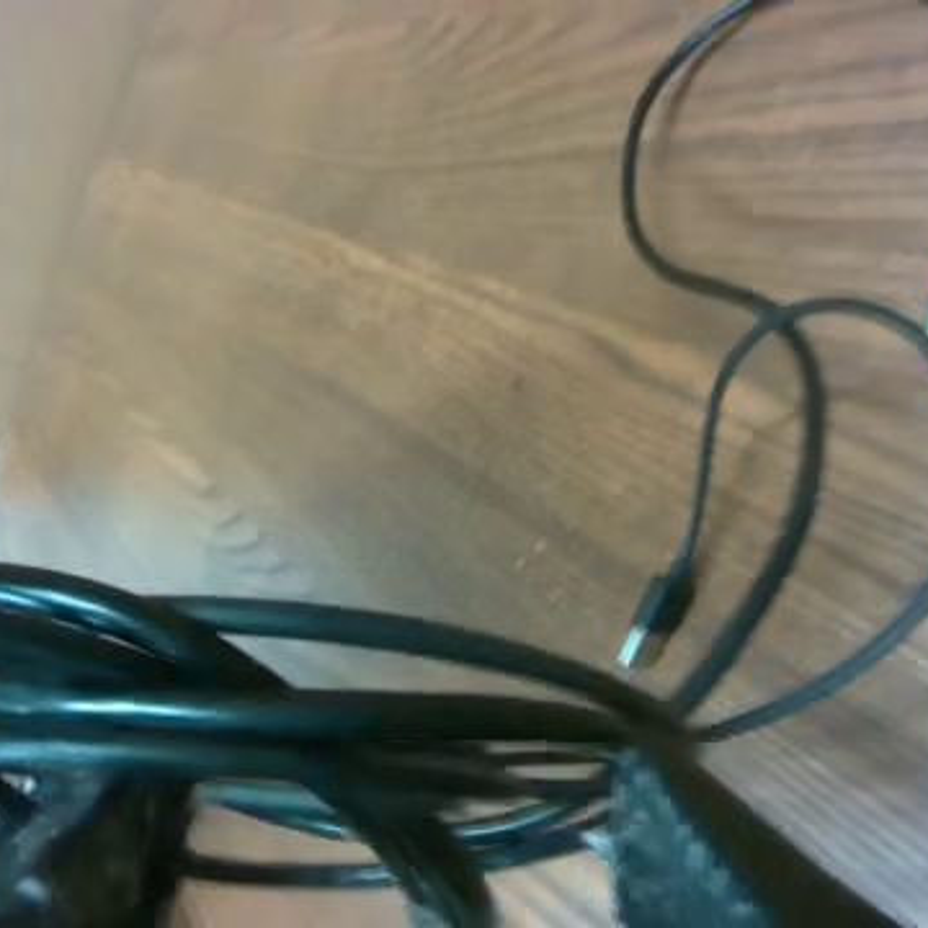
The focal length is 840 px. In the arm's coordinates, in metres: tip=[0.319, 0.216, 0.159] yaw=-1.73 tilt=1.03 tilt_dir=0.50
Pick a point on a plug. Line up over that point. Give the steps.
Plug: at (671, 591)
Where the gripper would land: (413, 766)
Error right in the image ≈ -0.059 m (measured in the arm's xy plane; from this camera angle, the point appears right of the landing spot)
Error up in the image ≈ 0.046 m
Image right, in the arm's axes = (cos(yaw), sin(yaw)) = (cos(-1.73), sin(-1.73)) = (-0.159, -0.987)
Image up, in the arm's axes = (-sin(yaw), cos(yaw)) = (0.987, -0.159)
Move = error right × image right + error up × image up = -0.059 × (-0.159, -0.987) + 0.046 × (0.987, -0.159) = (0.055, 0.051) m
Target = tip + move = (0.319, 0.216) + (0.055, 0.051) = (0.374, 0.267) m
Distance to move = √(0.055² + 0.051²) = 0.075 m
Lined up before moving (within 0.02 m)? 0.075 ≥ 0.02, so no
